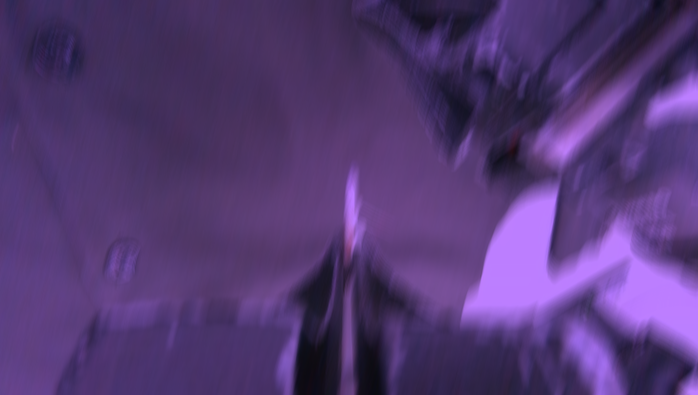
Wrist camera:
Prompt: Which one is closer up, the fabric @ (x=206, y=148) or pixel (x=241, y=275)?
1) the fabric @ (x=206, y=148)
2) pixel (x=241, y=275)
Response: 1) the fabric @ (x=206, y=148)

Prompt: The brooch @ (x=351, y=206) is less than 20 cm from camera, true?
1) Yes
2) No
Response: 1) Yes

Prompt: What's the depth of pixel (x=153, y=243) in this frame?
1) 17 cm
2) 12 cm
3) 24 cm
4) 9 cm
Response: 1) 17 cm

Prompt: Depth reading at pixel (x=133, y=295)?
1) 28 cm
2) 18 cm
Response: 2) 18 cm

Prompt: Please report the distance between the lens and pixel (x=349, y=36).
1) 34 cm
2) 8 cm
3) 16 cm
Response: 3) 16 cm

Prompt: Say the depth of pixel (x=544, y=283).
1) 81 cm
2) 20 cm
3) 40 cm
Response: 3) 40 cm

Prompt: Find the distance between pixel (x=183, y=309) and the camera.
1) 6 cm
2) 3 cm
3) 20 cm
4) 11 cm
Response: 3) 20 cm

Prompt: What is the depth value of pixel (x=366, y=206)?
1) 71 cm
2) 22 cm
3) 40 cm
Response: 2) 22 cm

